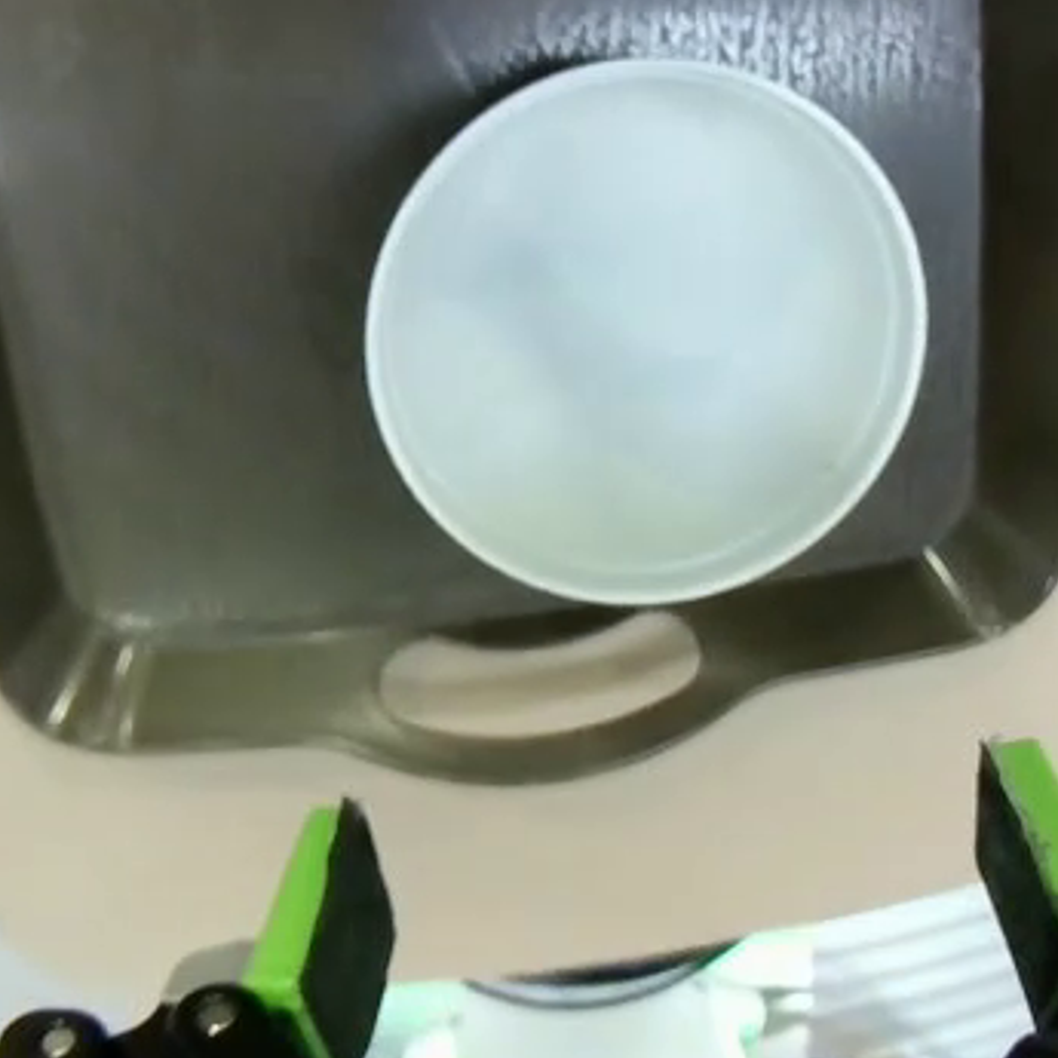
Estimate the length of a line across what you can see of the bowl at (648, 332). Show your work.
Actual size ≈ 13.8 cm
Opposite edges: (645, 59), (645, 605)
Size in pixels = 605 - 59 = 546 px
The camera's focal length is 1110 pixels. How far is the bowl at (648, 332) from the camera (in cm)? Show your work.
Distance = focal length × actual size / size in pixels = 1110 × 13.8 / 546 = 28.1 cm
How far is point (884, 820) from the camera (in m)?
0.363
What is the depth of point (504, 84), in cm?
25.5
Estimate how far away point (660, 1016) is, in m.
0.546
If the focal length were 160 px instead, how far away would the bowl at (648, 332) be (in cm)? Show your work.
Distance = focal length × actual size / size in pixels = 160 × 13.8 / 546 = 4.0 cm
